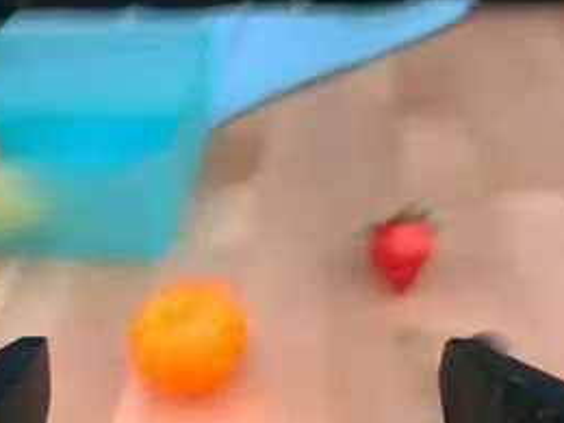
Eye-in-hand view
Query: To protect a centred gripper from the strawberry near (402, 237), on which side should a bumper pad go, left or right? Return JSON.
Result: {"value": "right"}
Query: If this picture were projected onto a screen, which side would the orange ball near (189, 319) be on for the audience in front: right or left? Return JSON.
Result: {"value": "left"}
Query: Once the picture is rotated 180 degrees, which would have the smaller top-origin y pixel value, the strawberry near (402, 237) or the orange ball? Return JSON.
Result: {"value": "the orange ball"}
Query: On a mirror-reversed display of this view, which side of the orange ball would the strawberry near (402, 237) show up on, left or right? Return JSON.
Result: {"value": "left"}
